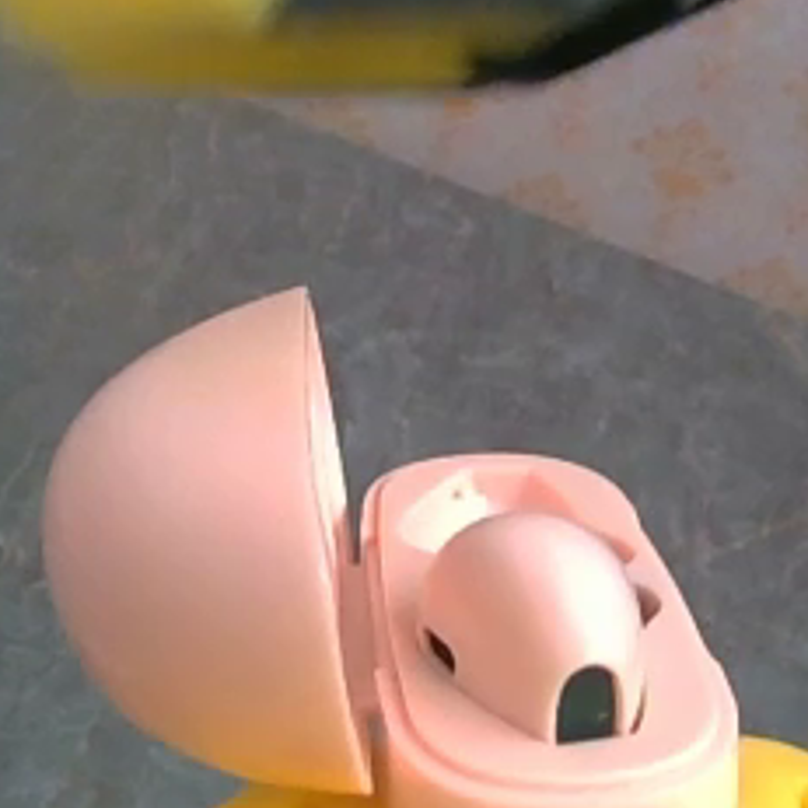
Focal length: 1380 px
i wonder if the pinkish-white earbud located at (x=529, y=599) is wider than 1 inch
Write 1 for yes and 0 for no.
0
